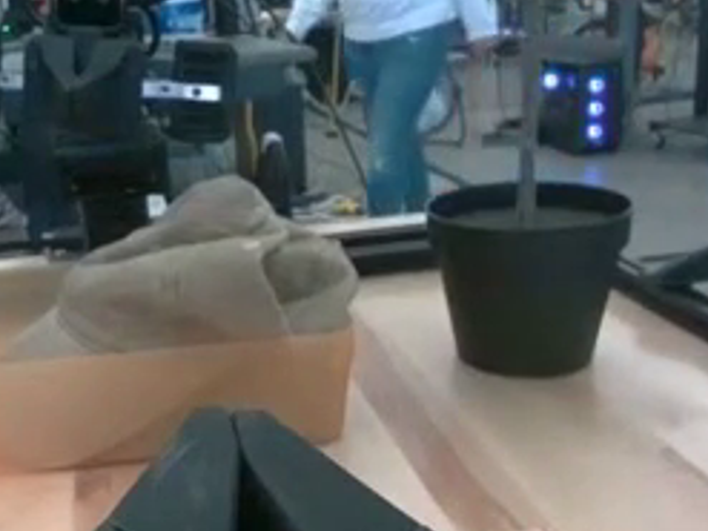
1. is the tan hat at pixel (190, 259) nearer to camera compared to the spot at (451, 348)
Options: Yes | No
Yes
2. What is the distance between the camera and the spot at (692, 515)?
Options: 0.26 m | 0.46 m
0.46 m
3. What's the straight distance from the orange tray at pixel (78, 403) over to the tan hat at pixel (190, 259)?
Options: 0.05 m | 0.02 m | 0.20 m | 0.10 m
0.10 m
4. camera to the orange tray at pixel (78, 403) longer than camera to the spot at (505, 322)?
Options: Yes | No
No
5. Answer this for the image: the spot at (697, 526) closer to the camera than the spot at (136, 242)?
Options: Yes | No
Yes
